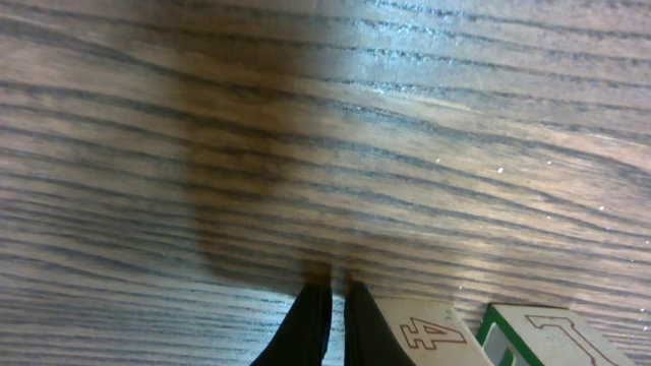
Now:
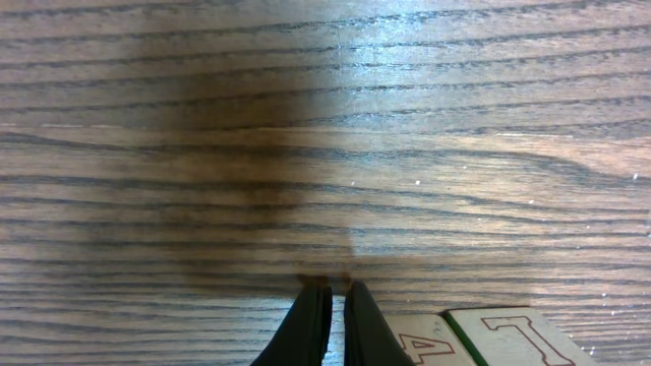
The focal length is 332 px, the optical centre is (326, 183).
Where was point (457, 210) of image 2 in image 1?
[530, 205]
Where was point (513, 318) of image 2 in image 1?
[555, 319]
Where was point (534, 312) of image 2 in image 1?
[576, 316]
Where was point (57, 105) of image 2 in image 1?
[148, 21]
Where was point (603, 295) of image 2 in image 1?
[641, 310]
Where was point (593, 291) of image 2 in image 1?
[633, 305]
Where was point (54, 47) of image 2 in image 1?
out of view
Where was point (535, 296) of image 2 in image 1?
[579, 301]
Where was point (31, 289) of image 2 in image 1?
[83, 218]
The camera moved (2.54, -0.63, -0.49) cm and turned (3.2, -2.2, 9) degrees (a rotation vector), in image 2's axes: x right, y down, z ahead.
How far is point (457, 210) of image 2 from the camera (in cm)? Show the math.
Match in image 1: (530, 205)
Lens distortion: small
With the camera's turn undone = (530, 205) rotated by (-3.2, 2.2, -9) degrees = (551, 190)
Parallax in x = 551 - 457 = 94 px
Pixels from centre = 551 - 326 = 225 px
Depth = (focal length * move right - pixels from centre * move ahead) / parallax = (332 * 2.54 - 225 * (-0.49)) / 94 = (843.28 - (-110.25)) / 94 = 953.53 / 94 = 10.1 cm
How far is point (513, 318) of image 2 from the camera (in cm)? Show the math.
Match in image 1: (555, 319)
Lens distortion: small
With the camera's turn undone = (555, 319) rotated by (-3.2, 2.2, -9) degrees = (601, 305)
Parallax in x = 601 - 513 = 88 px
Pixels from centre = 601 - 326 = 275 px
Depth = (focal length * move right - pixels from centre * move ahead) / parallax = (332 * 2.54 - 275 * (-0.49)) / 88 = (843.28 - (-134.75)) / 88 = 978.03 / 88 = 11.1 cm
